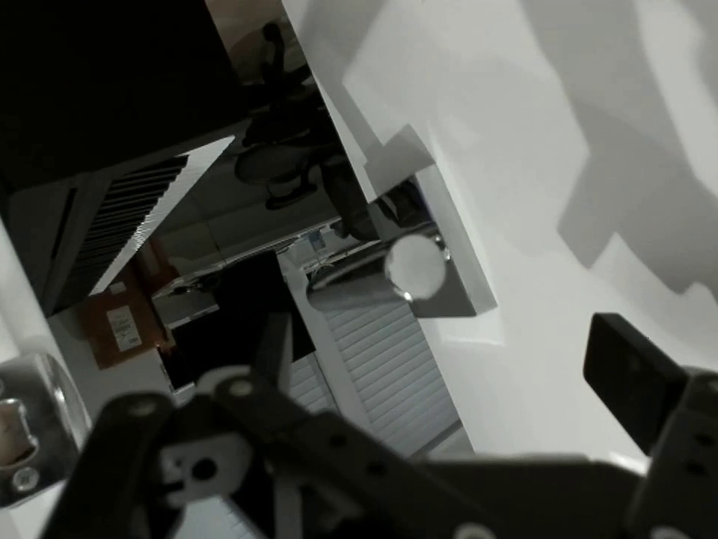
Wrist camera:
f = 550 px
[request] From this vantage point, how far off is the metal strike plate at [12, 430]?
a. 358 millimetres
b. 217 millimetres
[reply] b
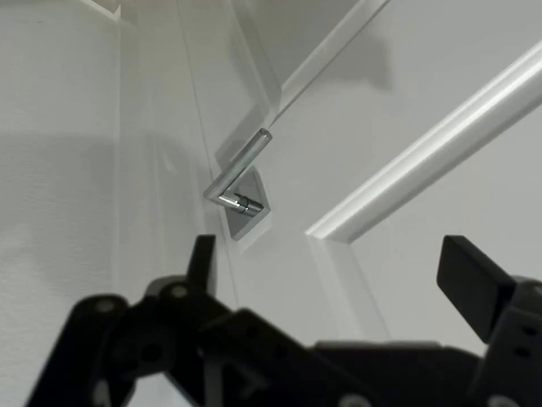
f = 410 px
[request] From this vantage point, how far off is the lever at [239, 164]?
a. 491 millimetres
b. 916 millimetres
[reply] a
